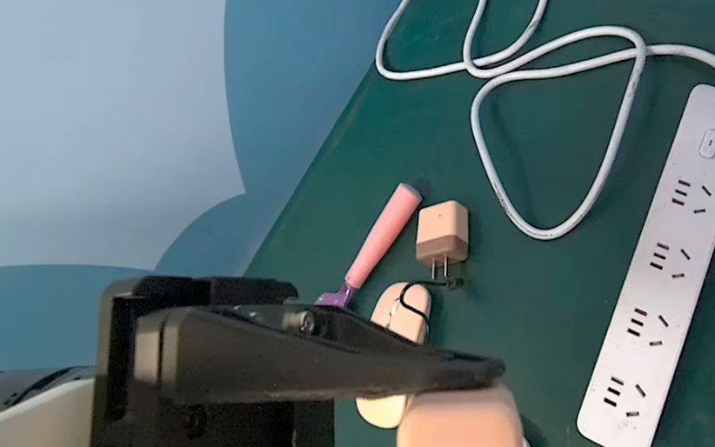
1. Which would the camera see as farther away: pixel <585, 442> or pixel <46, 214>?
I'd go with pixel <46, 214>.
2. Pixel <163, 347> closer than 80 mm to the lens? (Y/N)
N
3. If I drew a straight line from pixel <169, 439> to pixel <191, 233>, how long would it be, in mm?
Roughly 592 mm.
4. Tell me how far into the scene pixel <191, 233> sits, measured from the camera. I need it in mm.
Close to 730 mm.
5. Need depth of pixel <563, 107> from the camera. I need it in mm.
The depth is 485 mm.
